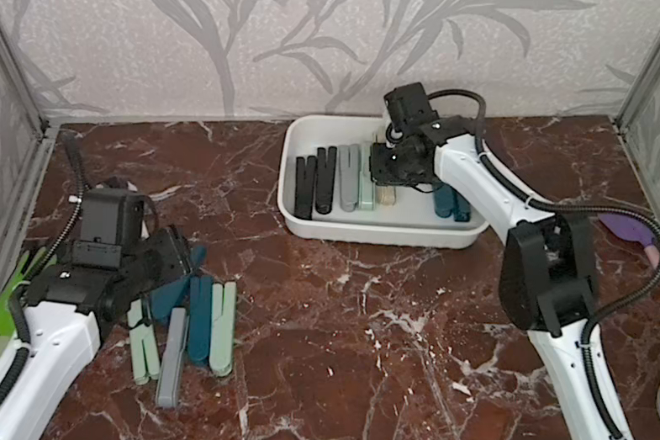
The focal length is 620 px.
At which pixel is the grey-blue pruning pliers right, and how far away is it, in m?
(350, 159), 1.137 m
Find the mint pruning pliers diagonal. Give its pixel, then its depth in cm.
(370, 194), 107.6 cm
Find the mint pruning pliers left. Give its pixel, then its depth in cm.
(145, 368), 88.9 cm
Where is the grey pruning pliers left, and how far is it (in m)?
(168, 387), 0.865 m
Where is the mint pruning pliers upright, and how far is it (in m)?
(224, 299), 0.957 m
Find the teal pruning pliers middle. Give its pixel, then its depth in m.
(202, 288), 0.969 m
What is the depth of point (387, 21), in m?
1.108
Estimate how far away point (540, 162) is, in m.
1.173
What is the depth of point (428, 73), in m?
1.191
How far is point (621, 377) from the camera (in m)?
0.904
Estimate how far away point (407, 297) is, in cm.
98.6
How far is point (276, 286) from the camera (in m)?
0.998
